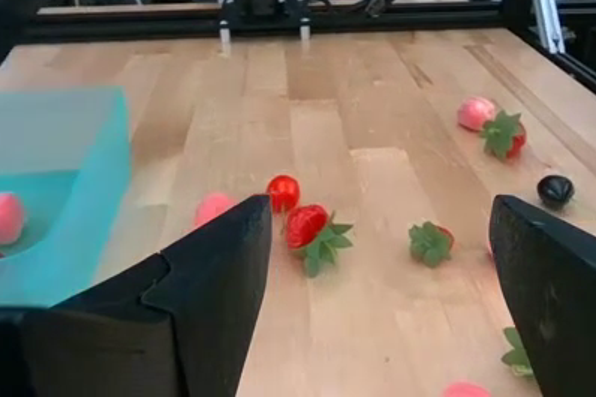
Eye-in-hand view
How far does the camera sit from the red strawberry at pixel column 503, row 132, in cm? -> 39.4 cm
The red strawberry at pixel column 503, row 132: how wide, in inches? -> 1.2 in
